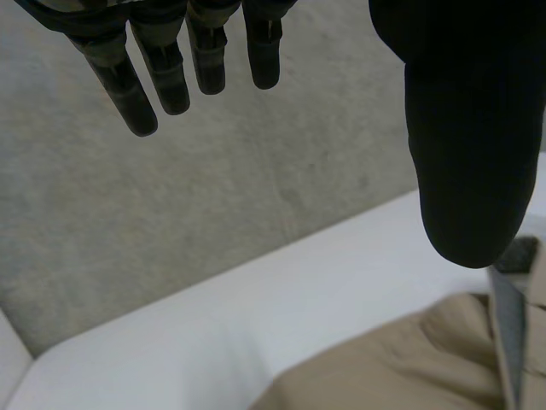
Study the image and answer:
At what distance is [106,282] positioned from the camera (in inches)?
26.19

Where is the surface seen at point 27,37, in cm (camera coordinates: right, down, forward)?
(-40.9, -28.4, 55.2)

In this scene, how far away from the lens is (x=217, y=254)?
0.723 metres

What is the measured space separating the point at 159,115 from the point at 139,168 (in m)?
0.108

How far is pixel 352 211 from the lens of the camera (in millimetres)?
801

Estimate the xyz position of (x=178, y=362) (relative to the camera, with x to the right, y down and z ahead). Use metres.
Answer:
(-0.151, 0.245, 0.527)

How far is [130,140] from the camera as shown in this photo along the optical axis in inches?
24.72

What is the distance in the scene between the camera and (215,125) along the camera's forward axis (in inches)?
26.29

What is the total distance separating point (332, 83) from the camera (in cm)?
72.3

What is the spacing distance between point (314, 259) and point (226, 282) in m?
0.188

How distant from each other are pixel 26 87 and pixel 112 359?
488 mm

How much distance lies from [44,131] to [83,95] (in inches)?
3.66

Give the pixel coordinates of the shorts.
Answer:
(409, 362)

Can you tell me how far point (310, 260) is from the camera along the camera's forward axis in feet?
2.246

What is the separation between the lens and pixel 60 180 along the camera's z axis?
0.606 metres

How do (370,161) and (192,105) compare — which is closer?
(192,105)

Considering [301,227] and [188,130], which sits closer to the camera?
[188,130]
